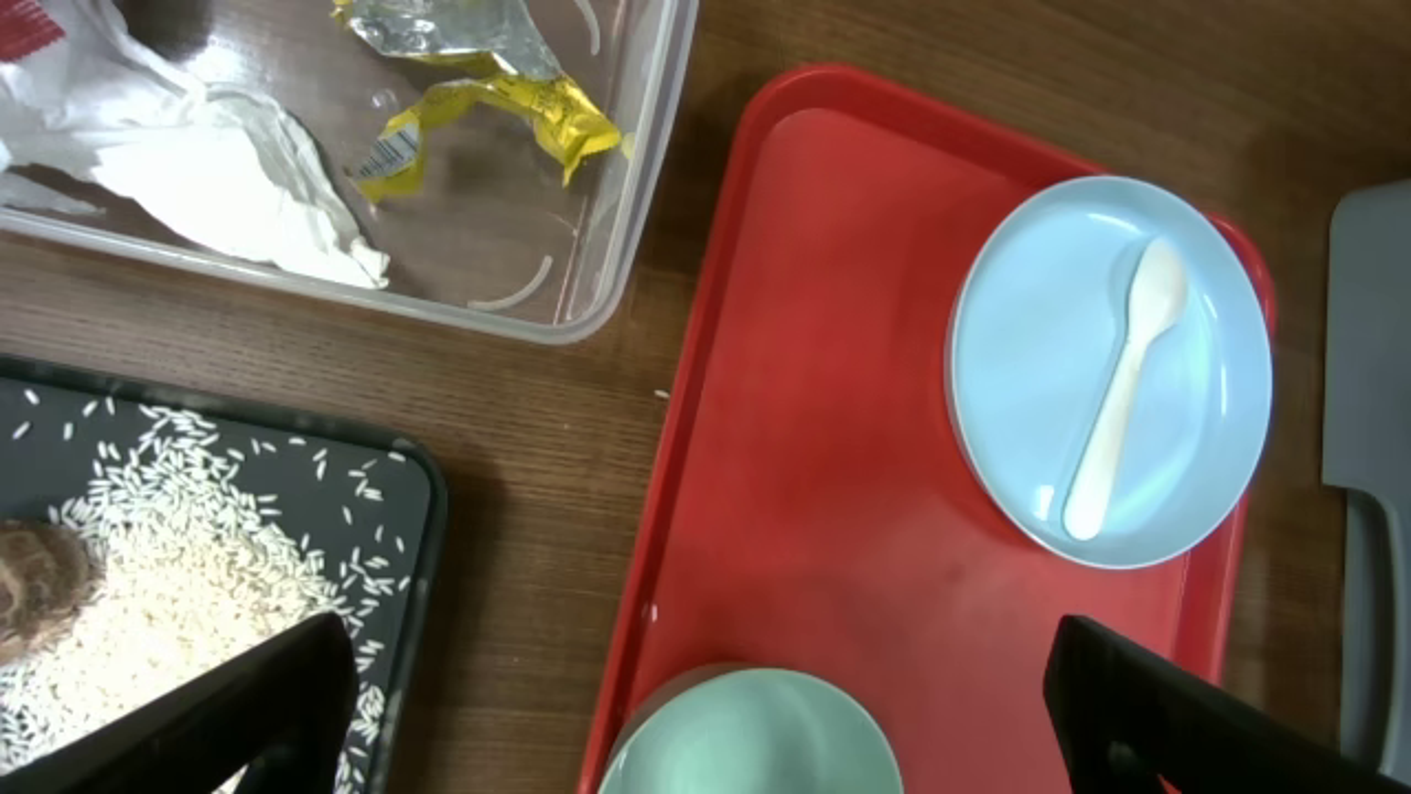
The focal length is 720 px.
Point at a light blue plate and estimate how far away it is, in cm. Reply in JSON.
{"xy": [1041, 309], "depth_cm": 34.5}
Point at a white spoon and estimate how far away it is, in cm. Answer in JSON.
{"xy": [1158, 283], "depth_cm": 35.5}
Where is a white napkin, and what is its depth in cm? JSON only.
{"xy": [192, 146], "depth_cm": 23.6}
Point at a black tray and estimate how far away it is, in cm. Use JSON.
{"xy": [47, 464], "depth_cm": 24.3}
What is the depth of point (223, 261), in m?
0.24
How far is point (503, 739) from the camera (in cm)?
28.0
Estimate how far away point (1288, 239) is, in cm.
39.7
